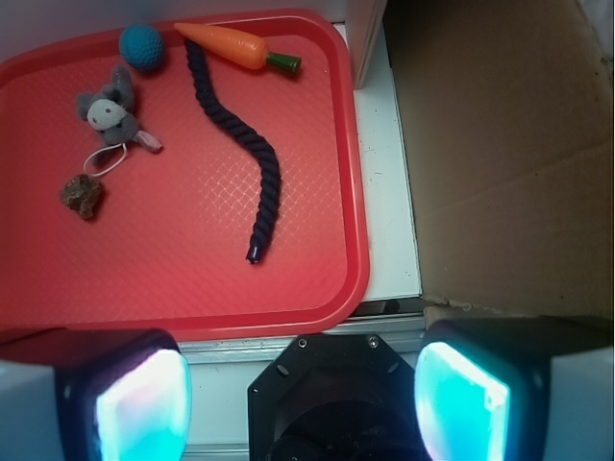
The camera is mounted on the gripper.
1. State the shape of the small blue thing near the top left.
Round, like a sphere
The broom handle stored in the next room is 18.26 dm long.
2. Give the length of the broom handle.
18.26 dm
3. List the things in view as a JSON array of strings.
["red tray", "toy carrot", "dark twisted rope", "blue ball", "grey plush toy", "brown rock-like lump", "cardboard", "gripper"]
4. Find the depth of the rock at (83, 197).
About 28.6cm.
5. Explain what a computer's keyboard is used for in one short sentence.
A keyboard is used to type text and commands into a computer.
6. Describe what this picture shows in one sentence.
A gripper's view looks down at a red tray holding a toy carrot, a dark twisted rope, a blue ball, a small grey plush toy and a brown rock-like lump, with cardboard to the right.
